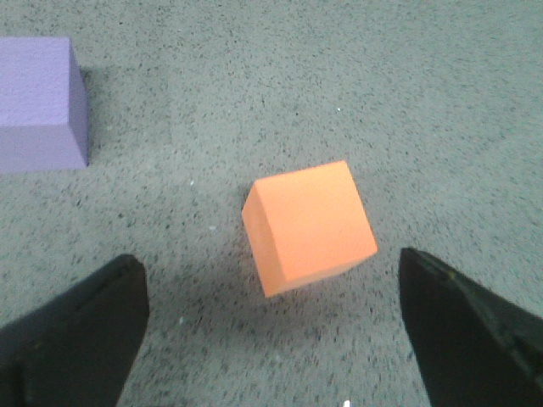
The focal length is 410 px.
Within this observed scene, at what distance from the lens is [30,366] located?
6.4cm

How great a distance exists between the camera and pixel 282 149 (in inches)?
12.40

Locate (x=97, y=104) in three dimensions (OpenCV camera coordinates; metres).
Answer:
(-0.124, -0.057, 0.297)

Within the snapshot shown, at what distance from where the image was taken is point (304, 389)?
0.254m

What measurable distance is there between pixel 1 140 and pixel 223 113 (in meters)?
0.145

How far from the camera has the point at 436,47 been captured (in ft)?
1.273

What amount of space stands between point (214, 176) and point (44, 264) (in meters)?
0.118

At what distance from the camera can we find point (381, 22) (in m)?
0.387

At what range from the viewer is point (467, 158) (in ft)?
1.131

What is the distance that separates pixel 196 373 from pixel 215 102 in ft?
0.619

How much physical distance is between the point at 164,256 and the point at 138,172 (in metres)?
0.061

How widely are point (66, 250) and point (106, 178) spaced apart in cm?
5.2

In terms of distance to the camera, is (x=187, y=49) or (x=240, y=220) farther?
(x=187, y=49)

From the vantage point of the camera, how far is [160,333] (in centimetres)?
25.0

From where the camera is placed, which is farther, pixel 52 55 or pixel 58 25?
pixel 58 25

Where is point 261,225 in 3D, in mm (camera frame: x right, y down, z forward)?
(-6, 24, 242)

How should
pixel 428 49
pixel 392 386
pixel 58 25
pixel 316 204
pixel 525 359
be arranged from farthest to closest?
pixel 428 49
pixel 58 25
pixel 392 386
pixel 316 204
pixel 525 359

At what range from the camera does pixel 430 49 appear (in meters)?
0.385

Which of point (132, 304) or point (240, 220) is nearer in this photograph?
point (132, 304)

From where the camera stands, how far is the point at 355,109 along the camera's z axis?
1.122 feet

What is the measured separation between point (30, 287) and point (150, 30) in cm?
20.7

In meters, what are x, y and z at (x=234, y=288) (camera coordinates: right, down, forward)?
(-0.024, 0.067, 0.269)

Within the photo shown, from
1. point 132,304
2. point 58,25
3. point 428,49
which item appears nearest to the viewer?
point 132,304
